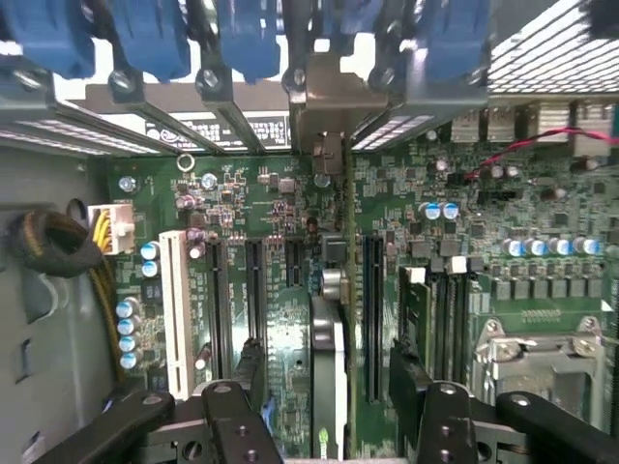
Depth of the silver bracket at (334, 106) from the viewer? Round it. Depth: 9 centimetres.
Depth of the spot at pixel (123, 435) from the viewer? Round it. Depth: 8 centimetres.
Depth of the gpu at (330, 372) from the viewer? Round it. Depth: 14 centimetres.
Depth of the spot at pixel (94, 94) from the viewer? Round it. Depth: 9 centimetres.
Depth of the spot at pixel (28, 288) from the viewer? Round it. Depth: 15 centimetres.
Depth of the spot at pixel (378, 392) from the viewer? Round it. Depth: 21 centimetres.
